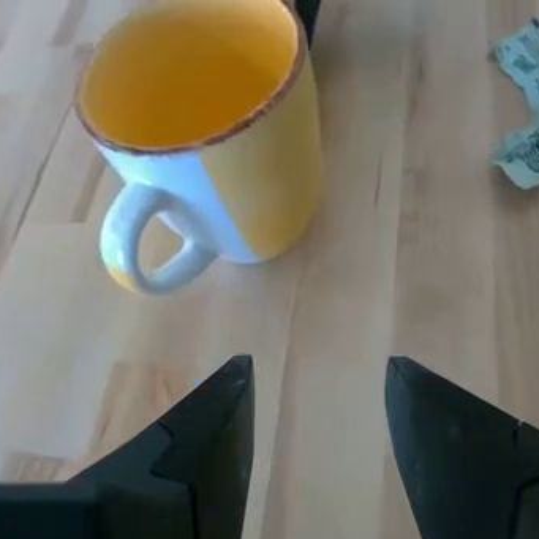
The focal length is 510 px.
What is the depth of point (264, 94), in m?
0.225
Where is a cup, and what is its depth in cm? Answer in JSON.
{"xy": [198, 111], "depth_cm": 23.0}
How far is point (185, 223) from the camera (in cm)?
19.9
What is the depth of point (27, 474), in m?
0.237
